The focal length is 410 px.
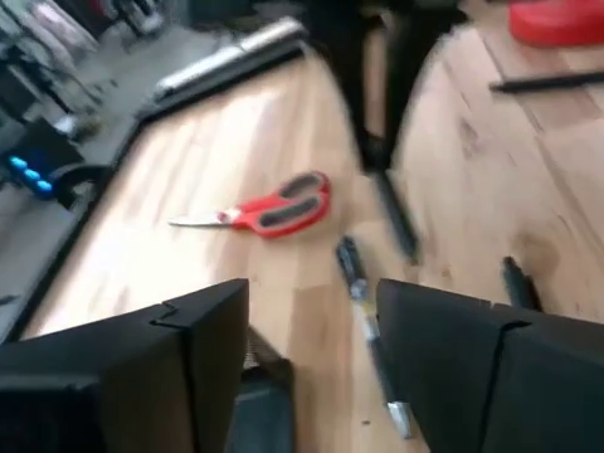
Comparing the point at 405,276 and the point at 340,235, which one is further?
the point at 340,235

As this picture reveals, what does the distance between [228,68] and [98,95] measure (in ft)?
14.735

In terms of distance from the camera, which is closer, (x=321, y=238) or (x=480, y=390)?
(x=480, y=390)

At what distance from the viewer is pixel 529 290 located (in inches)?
8.84

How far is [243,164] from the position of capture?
1.513ft

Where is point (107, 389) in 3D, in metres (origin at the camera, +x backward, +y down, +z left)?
(-0.039, 0.016, 0.019)

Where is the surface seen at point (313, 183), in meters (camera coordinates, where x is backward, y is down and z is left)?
(-0.366, -0.039, -0.010)

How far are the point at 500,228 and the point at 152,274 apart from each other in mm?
309

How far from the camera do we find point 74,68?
4.141 meters

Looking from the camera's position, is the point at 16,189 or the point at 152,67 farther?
the point at 152,67

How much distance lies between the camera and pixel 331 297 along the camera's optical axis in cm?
28.5

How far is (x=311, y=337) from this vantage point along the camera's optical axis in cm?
27.0

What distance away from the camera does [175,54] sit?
4174mm

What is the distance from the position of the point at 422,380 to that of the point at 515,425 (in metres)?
0.025

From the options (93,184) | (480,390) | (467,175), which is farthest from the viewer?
(93,184)

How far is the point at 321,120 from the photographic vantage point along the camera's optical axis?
1.466ft

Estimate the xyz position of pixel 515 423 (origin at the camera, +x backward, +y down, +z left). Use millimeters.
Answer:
(-61, 29, -32)

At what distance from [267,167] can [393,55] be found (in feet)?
0.791

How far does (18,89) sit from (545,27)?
4.378m

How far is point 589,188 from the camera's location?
0.833 ft

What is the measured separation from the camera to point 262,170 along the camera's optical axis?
435 millimetres

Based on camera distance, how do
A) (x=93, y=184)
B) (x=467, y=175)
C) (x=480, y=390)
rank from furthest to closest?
(x=93, y=184), (x=467, y=175), (x=480, y=390)

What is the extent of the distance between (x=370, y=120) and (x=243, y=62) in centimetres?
47.6
